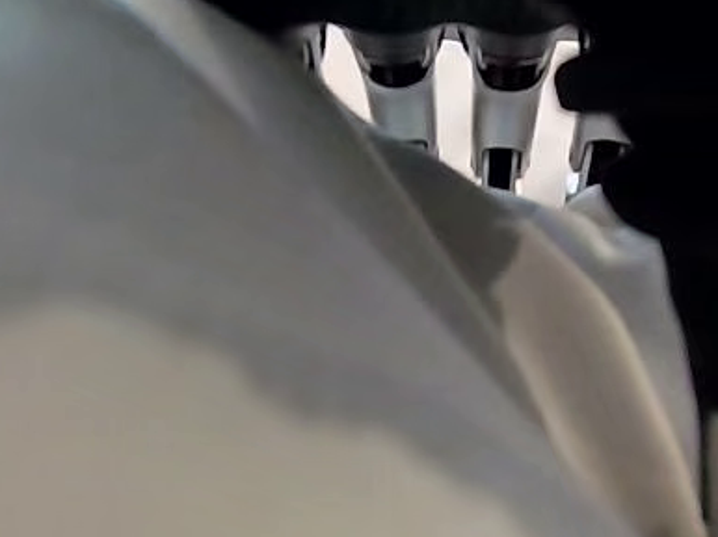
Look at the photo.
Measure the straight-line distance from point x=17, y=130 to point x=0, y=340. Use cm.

roughly 3.3 cm

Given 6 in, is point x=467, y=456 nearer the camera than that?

yep

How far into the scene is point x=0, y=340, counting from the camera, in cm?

roughly 7.8 cm

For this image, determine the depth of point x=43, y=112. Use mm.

roughly 94 mm

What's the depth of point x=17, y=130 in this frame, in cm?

roughly 9.1 cm

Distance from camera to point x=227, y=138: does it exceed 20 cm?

nope

